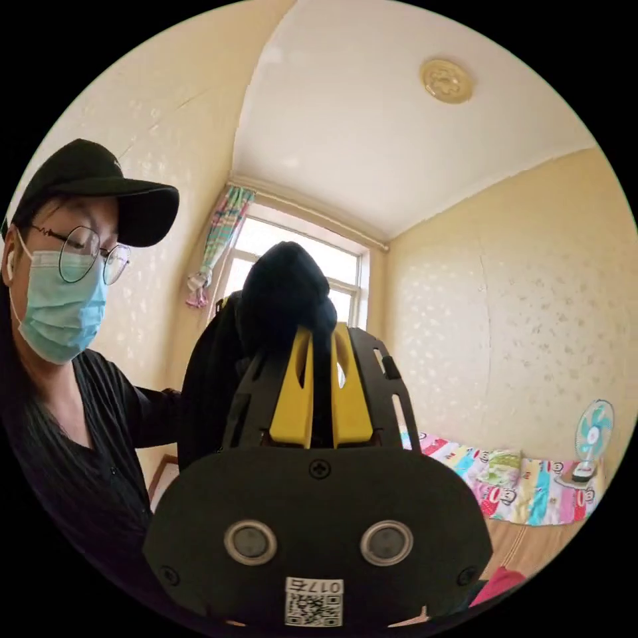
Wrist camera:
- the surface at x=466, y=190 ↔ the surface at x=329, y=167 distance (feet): 5
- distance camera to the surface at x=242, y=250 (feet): 7
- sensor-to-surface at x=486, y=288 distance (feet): 4
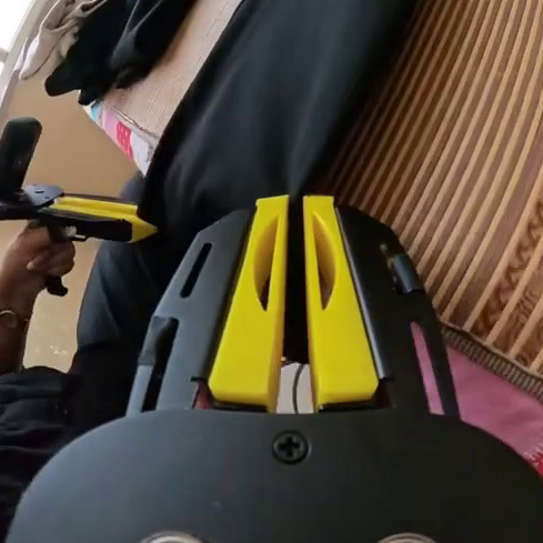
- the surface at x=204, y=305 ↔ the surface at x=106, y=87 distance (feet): 2
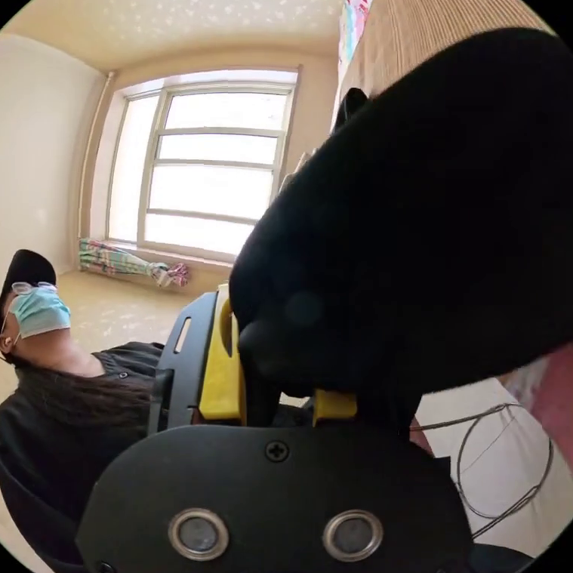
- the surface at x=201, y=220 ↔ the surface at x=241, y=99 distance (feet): 4
